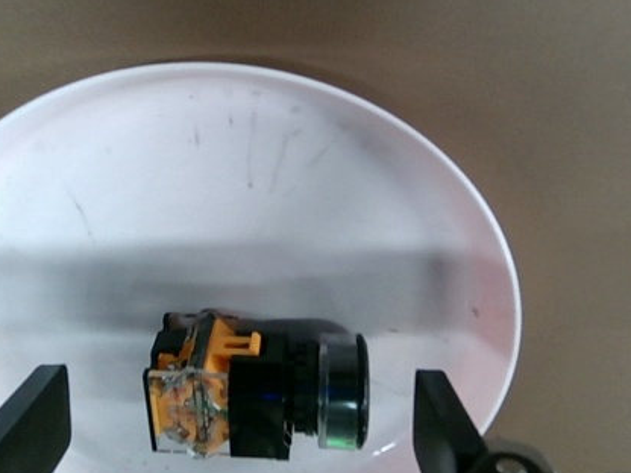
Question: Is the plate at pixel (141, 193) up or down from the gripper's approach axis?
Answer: up

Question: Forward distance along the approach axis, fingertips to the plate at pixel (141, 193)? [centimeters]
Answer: approximately 1.8 cm

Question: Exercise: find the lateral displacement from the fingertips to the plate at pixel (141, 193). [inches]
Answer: left 1.3 in

